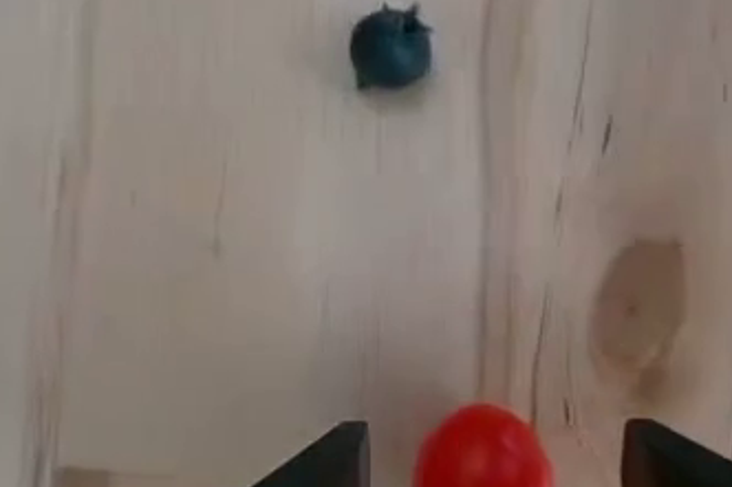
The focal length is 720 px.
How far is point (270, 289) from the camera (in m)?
0.135
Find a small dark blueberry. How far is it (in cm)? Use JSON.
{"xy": [389, 47], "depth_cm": 12.8}
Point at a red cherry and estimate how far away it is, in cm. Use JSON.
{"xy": [481, 479], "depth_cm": 11.2}
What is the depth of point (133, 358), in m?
0.137
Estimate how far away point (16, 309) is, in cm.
13.9
